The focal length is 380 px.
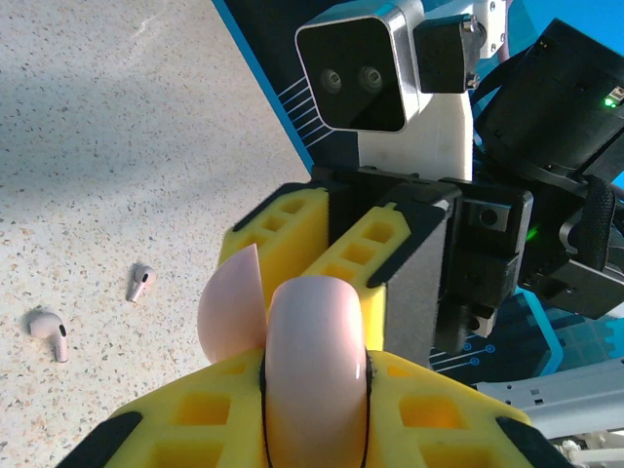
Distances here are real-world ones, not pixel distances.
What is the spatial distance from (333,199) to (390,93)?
44 millimetres

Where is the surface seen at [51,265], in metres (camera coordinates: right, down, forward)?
(-0.179, 0.022, 0.258)

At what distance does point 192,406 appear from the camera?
2.70 inches

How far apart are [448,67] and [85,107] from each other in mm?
327

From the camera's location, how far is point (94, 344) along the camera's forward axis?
26.0 cm

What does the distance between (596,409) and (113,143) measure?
51.8 centimetres

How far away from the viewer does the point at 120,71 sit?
39.0 cm

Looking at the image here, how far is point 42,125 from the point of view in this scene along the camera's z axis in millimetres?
294

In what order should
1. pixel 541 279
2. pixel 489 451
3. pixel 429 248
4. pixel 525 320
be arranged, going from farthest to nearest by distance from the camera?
pixel 525 320 → pixel 541 279 → pixel 429 248 → pixel 489 451

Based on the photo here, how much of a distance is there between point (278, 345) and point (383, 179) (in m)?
0.100

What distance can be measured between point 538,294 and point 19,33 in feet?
1.418

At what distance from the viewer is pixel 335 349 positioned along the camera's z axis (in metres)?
0.069

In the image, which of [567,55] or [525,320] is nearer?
[567,55]

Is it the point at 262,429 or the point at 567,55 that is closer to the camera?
the point at 262,429

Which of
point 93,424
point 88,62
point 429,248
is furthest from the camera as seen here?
point 88,62

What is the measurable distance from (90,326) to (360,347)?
0.255 metres

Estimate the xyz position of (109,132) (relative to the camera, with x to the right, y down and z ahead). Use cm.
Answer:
(-18.6, -9.3, 34.6)

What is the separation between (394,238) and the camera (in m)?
0.116

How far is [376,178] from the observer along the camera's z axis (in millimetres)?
156

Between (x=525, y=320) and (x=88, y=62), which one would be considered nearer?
(x=88, y=62)

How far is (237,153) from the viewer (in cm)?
51.1

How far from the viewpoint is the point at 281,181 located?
58.2 cm

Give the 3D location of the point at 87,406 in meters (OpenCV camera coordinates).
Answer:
(-0.144, 0.111, 0.241)
